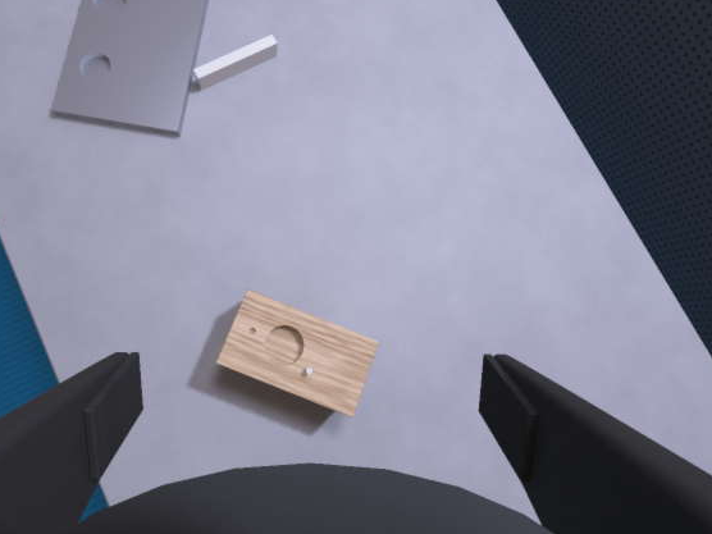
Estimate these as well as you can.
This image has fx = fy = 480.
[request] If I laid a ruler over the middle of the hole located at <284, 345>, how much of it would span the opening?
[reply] Roughly 0.029 meters
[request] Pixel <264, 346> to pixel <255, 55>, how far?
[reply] Roughly 0.269 meters
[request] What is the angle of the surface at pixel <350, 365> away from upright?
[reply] Roughly 90 degrees
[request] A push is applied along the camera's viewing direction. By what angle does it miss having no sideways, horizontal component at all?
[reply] Roughly 13 degrees
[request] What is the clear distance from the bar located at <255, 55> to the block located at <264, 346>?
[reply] Roughly 0.200 meters
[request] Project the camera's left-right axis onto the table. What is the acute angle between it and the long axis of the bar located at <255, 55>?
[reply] Roughly 31 degrees
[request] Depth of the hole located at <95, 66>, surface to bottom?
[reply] Roughly 0.008 meters
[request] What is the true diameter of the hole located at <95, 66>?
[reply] Roughly 0.027 meters
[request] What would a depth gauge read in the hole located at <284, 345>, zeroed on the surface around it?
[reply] Roughly 0.009 meters
